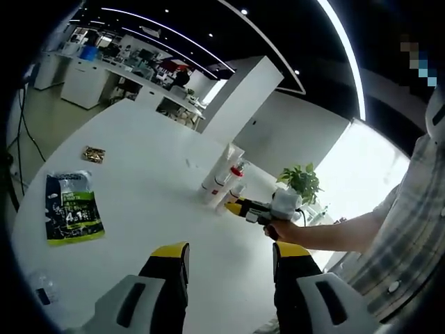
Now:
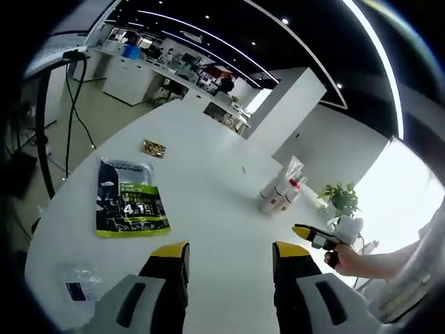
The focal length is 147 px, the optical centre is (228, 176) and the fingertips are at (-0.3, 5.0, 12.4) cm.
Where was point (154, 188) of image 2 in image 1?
[90, 193]
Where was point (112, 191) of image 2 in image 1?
[56, 202]
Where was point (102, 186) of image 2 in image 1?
[49, 199]
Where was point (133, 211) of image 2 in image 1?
[73, 219]
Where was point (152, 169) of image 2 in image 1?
[90, 175]
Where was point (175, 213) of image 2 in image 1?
[112, 215]
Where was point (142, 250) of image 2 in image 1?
[82, 253]
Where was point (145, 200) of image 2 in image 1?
[83, 206]
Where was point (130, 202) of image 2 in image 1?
[71, 210]
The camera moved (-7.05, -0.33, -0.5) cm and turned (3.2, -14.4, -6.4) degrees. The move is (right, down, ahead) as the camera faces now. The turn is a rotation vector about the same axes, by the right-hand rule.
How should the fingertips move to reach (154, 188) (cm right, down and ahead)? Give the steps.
Match in image 1: (90, 193)
Lens distortion: too large to triangulate
Estimated depth ≈ 24.4 cm
Right of the camera ≈ -13.7 cm
Down from the camera ≈ 2.2 cm
Offset = (right, down, depth) − fingertips = (-13.7, 2.2, 24.4) − (-0.3, 5.0, 12.4) = (-13.4, -2.8, 12.0) cm
Between the fingers? no
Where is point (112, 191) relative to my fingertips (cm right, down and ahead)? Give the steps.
Match in image 1: (56, 202)
Lens distortion: too large to triangulate
Estimated depth ≈ 17.7 cm
Right of the camera ≈ -18.3 cm
Down from the camera ≈ 2.4 cm
Offset = (right, down, depth) − fingertips = (-18.3, 2.4, 17.7) − (-0.3, 5.0, 12.4) = (-18.0, -2.6, 5.3) cm
Between the fingers? no
